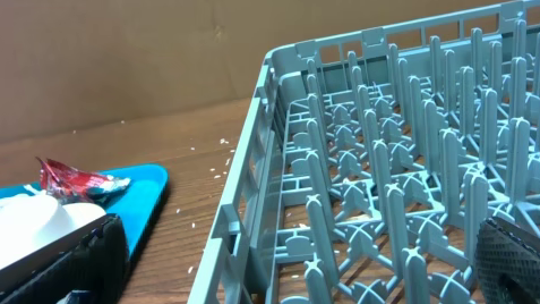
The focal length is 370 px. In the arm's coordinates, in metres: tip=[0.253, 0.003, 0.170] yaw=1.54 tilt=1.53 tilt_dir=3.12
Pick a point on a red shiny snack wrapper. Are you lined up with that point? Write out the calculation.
Red shiny snack wrapper: at (70, 185)
Going straight down, the gripper lands: below the image
Offset right in the image: about -0.310 m
Offset up in the image: about 0.271 m
Image right, in the arm's axes = (cos(yaw), sin(yaw)) = (cos(1.54), sin(1.54)) = (0.031, 1.000)
Image up, in the arm's axes = (-sin(yaw), cos(yaw)) = (-1.000, 0.031)
Move = offset right * image right + offset up * image up = -0.310 * (0.031, 1.000) + 0.271 * (-1.000, 0.031) = (-0.281, -0.302) m
Goal = tip + move = (0.253, 0.003) + (-0.281, -0.302) = (-0.028, -0.299) m
Distance to move = sqrt((-0.281)^2 + (-0.302)^2) = 0.413 m
Lined up (within 0.02 m)? 0.413 >= 0.02, so no
